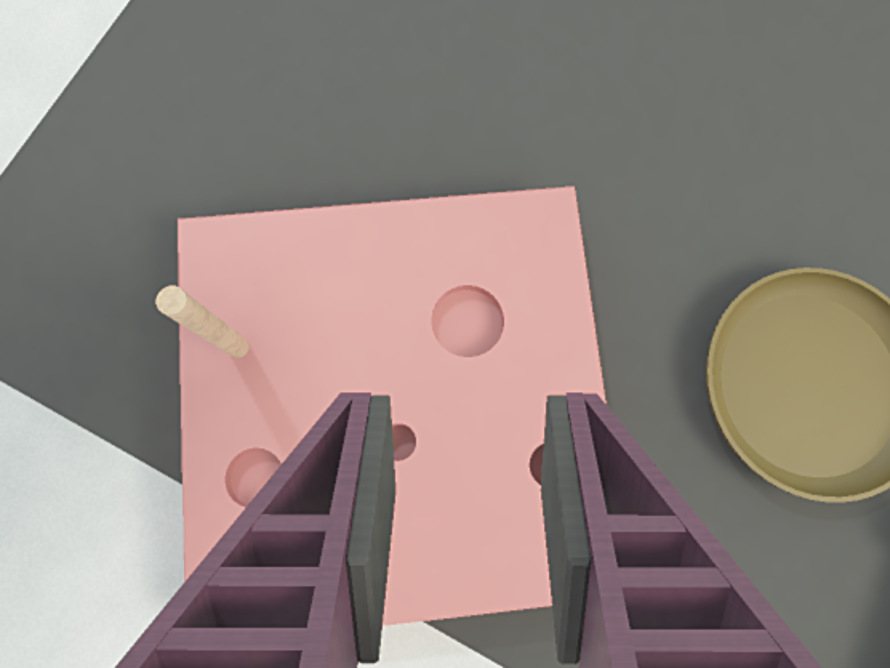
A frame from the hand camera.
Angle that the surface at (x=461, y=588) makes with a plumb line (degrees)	90
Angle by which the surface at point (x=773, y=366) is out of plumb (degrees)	90
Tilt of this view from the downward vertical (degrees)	10
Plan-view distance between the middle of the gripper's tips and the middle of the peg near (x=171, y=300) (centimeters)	5
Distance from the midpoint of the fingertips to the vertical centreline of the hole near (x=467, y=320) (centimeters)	3
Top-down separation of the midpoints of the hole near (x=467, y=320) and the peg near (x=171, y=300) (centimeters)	5
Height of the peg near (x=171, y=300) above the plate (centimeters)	5
